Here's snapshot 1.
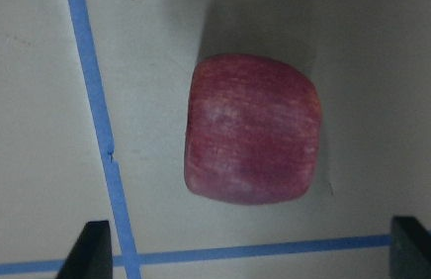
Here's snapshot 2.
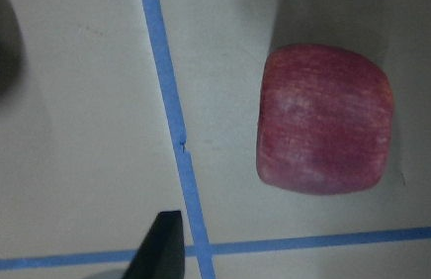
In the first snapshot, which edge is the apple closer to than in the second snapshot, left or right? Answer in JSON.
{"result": "left"}

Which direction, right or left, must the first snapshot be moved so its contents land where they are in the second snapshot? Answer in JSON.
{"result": "right"}

